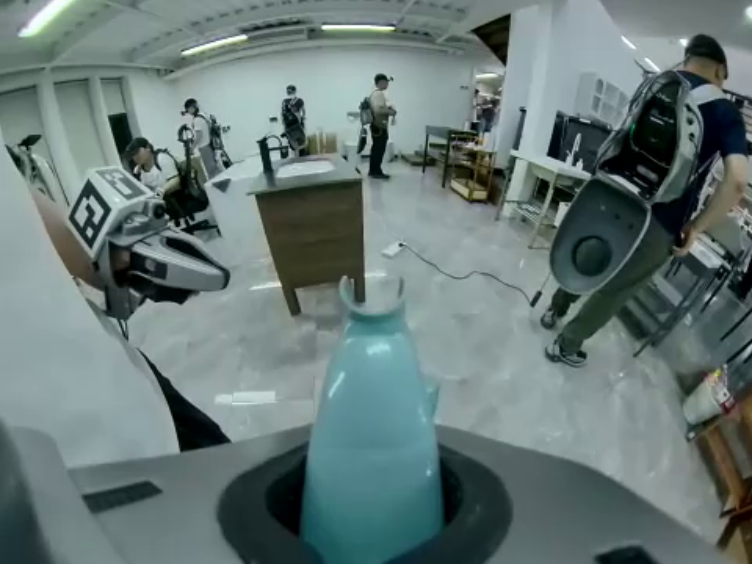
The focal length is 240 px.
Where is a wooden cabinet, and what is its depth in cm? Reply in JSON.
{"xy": [312, 240], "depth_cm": 110.8}
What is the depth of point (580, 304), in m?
1.450
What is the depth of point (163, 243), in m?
0.214
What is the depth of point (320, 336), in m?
1.281
